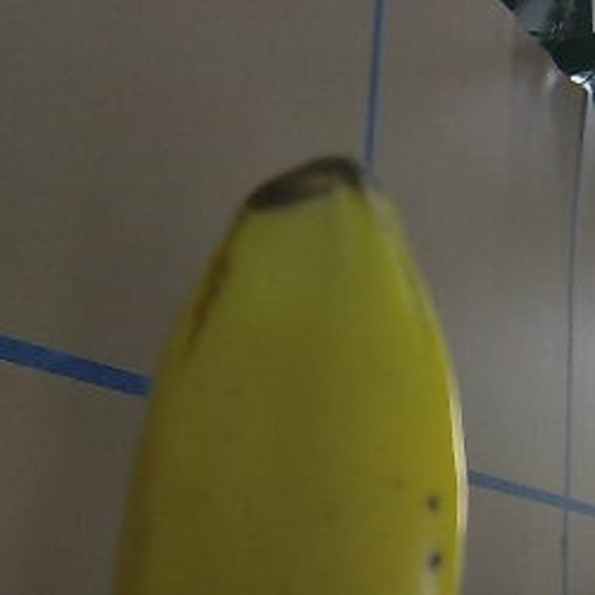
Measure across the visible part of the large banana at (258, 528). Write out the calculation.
Real size: about 3.3 cm
Edge pixels: (126, 521), (461, 541)
Apparent size = sqrt((461 - 126)^2 + (541 - 521)^2) = 336 px
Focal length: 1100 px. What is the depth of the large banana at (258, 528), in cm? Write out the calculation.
Depth = focal length * real size / apparent size = 1100 * 3.3 / 336 = 10.8 cm
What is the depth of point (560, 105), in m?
1.007
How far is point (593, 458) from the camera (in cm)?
104.4
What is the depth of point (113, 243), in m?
0.514
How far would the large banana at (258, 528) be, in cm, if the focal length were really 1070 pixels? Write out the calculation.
Depth = focal length * real size / apparent size = 1070 * 3.3 / 336 = 10.5 cm
